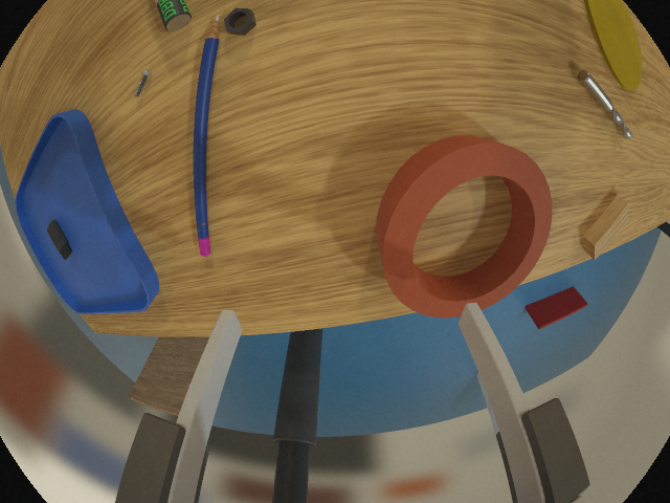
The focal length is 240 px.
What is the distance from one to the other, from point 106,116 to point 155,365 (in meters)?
2.225

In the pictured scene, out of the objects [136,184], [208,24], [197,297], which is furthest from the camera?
[197,297]

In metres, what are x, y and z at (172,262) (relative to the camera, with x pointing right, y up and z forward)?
(-0.118, -0.008, 0.145)

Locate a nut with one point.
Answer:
(238, 15)

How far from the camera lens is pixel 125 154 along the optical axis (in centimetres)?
10.0

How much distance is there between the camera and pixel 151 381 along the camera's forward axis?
131.2cm

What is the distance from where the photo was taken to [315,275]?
0.147m

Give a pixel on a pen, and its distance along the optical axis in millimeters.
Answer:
(202,135), 95 millimeters

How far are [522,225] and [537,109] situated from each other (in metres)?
0.071

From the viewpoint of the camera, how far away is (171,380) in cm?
131.7

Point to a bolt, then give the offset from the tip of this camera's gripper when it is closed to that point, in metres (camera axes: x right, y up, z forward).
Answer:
[142,82], offset (-0.112, 0.123, -0.027)

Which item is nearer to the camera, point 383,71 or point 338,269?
point 383,71

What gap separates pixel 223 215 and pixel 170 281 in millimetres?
85

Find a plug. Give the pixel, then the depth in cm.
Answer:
[67, 246], 12.9 cm

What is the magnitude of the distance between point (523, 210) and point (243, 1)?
0.183 meters

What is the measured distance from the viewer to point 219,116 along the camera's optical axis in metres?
0.095

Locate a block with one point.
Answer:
(597, 228)

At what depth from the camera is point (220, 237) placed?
0.133 meters

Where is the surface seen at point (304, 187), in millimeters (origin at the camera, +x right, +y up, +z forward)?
(-16, 33, 117)

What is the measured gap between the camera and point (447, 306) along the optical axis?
0.129 metres

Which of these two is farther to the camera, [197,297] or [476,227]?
[197,297]

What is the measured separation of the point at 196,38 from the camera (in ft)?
0.228

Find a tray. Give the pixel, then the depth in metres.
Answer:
(86, 226), 0.124 metres
